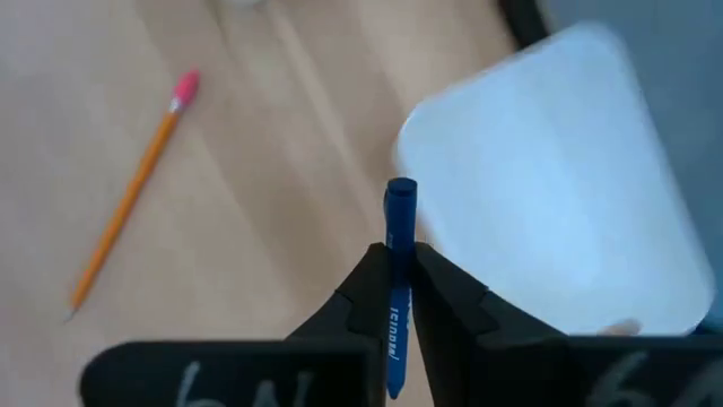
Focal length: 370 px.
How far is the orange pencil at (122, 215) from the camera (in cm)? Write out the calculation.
Actual span ≈ 20.1 cm
Edges: (72, 317), (195, 70)
Apparent span = √((195 − 72)² + (317 − 70)²) = 276 px
Distance from the camera = focal length × actual span / apparent span = 370 × 20.1 / 276 = 26.9 cm
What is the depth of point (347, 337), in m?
0.059
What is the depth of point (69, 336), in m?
0.267
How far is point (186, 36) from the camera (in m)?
0.259
